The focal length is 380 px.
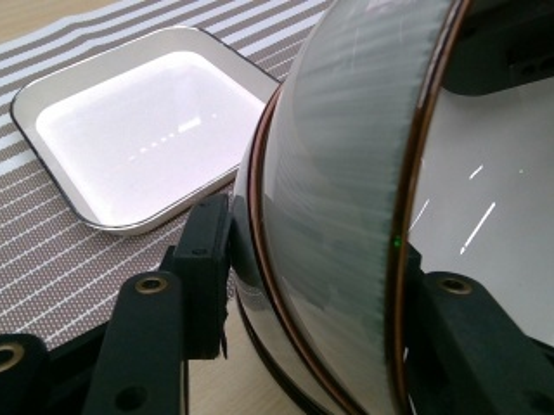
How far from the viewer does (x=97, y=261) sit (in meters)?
0.19

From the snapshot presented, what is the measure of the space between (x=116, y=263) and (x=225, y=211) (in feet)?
0.40

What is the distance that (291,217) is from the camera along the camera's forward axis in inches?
2.71

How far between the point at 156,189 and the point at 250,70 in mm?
111

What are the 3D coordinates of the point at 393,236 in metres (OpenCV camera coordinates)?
(0.017, 0.004, 0.056)

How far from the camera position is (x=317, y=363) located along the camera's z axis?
70 mm

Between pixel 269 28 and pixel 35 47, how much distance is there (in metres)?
0.20

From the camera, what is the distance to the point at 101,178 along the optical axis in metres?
0.22

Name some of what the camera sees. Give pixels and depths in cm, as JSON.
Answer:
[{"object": "empty white rectangular tray", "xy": [134, 140], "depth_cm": 23.7}]

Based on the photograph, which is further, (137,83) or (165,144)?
(137,83)

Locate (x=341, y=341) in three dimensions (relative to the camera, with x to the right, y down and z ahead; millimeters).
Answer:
(11, 23, 65)

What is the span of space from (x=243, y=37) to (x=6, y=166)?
0.21m

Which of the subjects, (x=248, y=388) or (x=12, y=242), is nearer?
(x=248, y=388)

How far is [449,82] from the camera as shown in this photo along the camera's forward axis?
113mm

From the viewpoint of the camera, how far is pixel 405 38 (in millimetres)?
64

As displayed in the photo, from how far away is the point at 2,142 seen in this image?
23.3cm

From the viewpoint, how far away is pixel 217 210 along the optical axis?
0.09 m

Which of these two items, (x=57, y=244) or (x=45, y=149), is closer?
(x=57, y=244)
